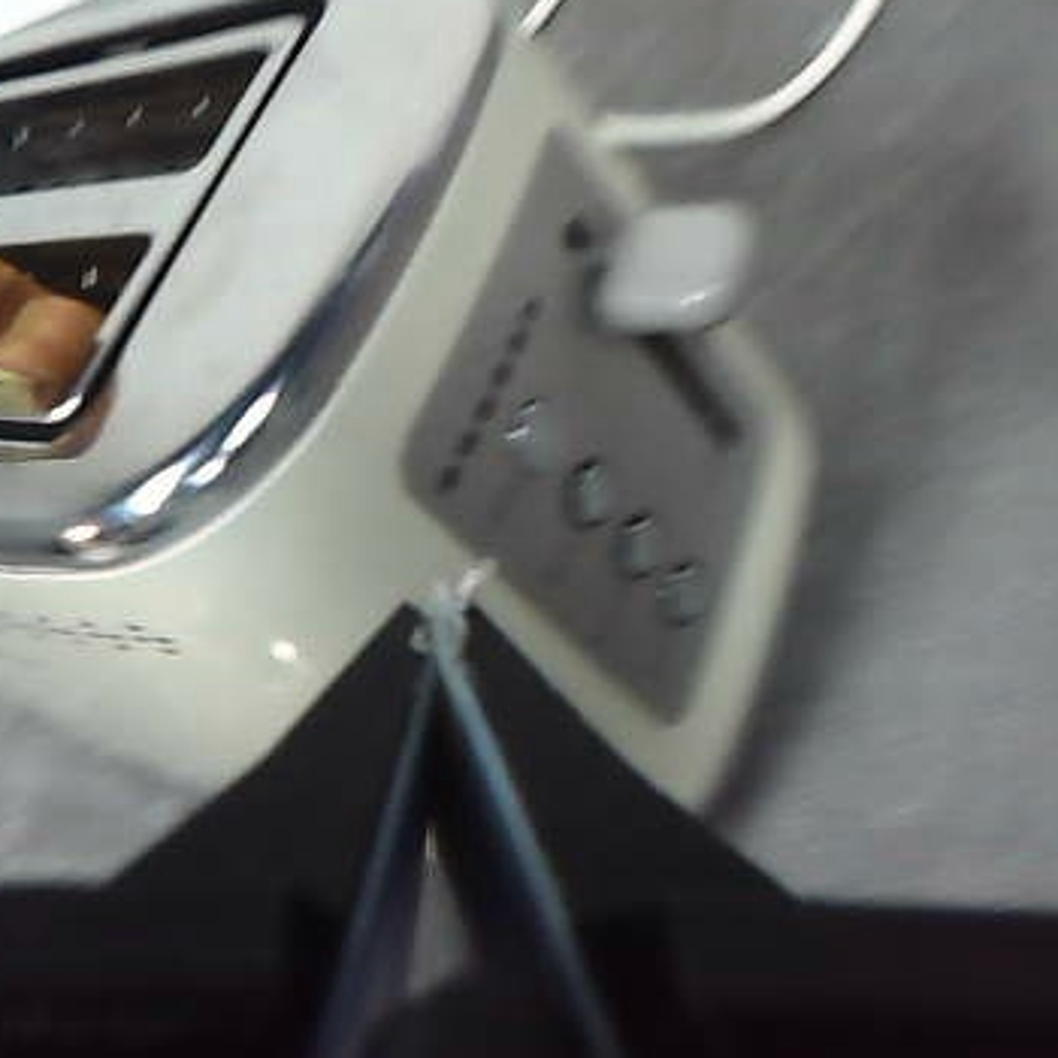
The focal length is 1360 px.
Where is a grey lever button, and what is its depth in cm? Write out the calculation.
Position in the image: (675, 270)
Opposite edges: (606, 269), (748, 269)
Size in the image = 748 - 606 = 142 px
Physical size ≈ 2.8 cm
Depth = focal length * physical size / size in the image = 1360 * 2.8 / 142 = 26.8 cm
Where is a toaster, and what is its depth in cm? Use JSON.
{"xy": [415, 340], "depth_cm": 23.1}
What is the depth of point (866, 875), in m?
0.300
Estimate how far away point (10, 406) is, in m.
0.247
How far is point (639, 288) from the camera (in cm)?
26.0
